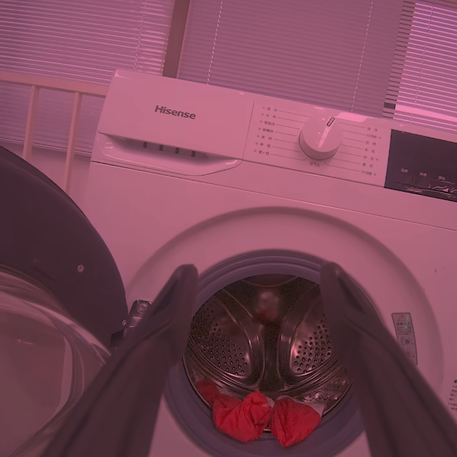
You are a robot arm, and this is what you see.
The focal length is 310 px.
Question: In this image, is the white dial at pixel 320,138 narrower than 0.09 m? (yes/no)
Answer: yes

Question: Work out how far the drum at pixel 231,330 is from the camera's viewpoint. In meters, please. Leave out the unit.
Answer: 0.788

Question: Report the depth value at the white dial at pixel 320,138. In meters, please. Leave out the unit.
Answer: 0.399

